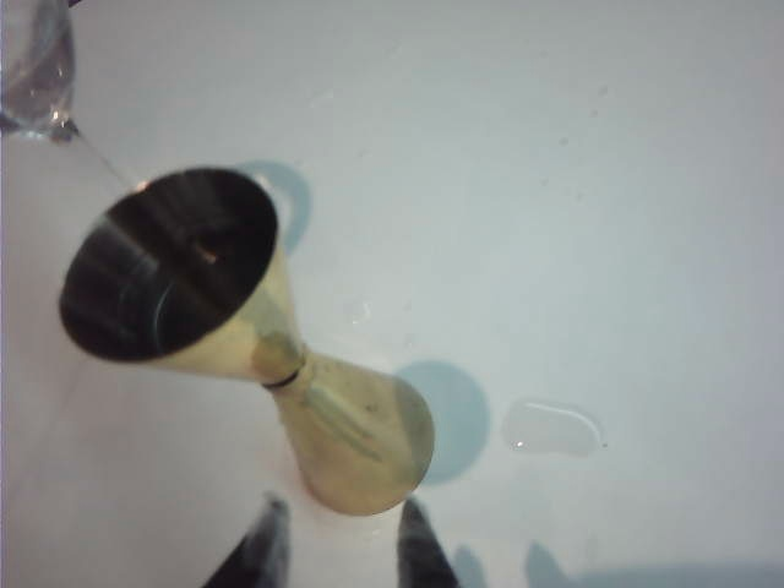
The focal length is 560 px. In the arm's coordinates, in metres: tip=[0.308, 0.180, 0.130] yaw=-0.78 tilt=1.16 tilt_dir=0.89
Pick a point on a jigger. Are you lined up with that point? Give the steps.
Jigger: at (178, 282)
Where the gripper would land, going straight down: (442, 585)
Offset right in the picture ≈ -0.037 m
Offset up in the picture ≈ 0.045 m
Picture right, in the arm's axes = (cos(yaw), sin(yaw)) = (cos(-0.78), sin(-0.78)) = (0.711, -0.703)
Picture up, in the arm's axes = (-sin(yaw), cos(yaw)) = (0.703, 0.711)
Move = offset right × picture right + offset up × picture up = -0.037 × (0.711, -0.703) + 0.045 × (0.703, 0.711) = (0.005, 0.058) m
Target = tip + move = (0.308, 0.180) + (0.005, 0.058) = (0.313, 0.238) m
Distance to move = √(0.005² + 0.058²) = 0.058 m
Lined up (within 0.02 m)? 0.058 ≥ 0.02, so no
